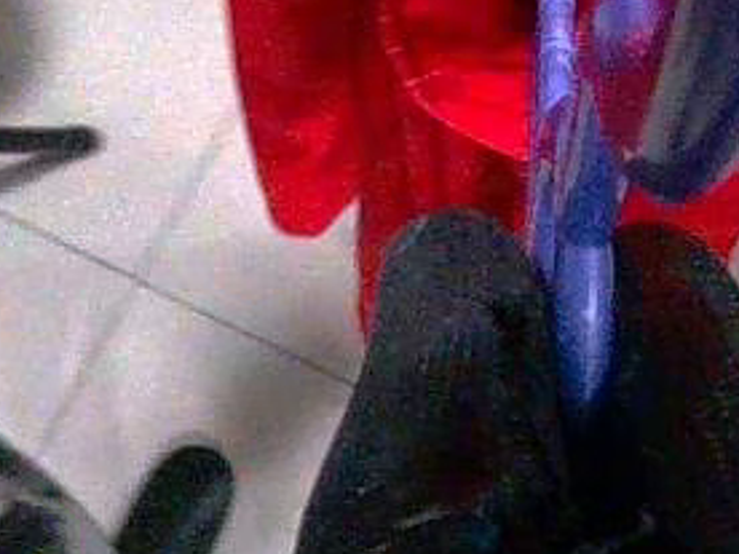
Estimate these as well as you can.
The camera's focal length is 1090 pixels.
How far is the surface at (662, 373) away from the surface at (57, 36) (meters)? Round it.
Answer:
0.90
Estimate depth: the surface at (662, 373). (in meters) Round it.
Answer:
0.07
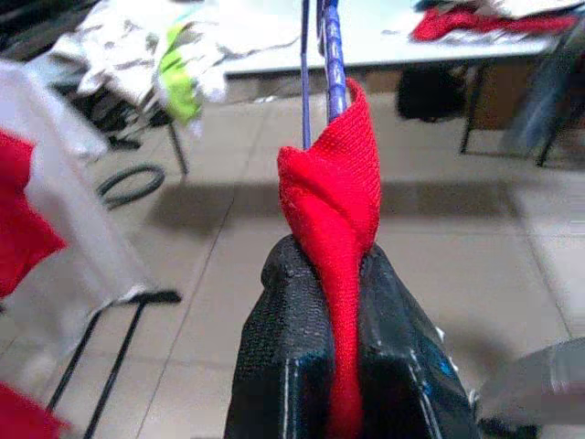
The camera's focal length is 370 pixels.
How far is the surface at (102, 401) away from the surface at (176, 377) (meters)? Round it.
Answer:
0.20
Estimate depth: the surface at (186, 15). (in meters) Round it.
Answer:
0.85
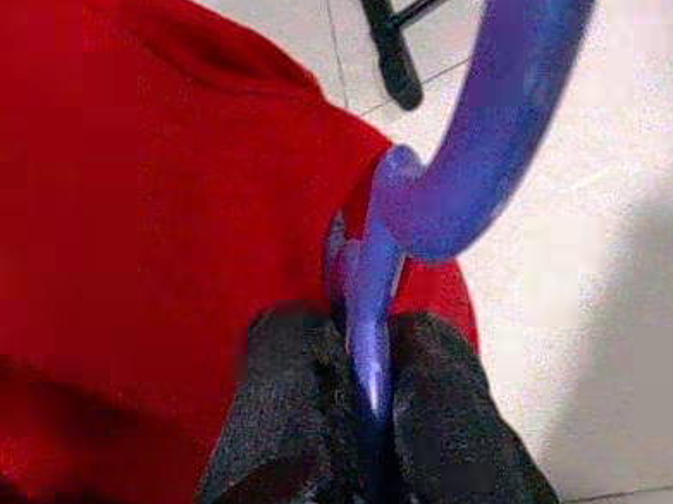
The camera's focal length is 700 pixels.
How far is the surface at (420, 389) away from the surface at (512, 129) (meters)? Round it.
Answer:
0.03
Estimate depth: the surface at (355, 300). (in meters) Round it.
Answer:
0.08
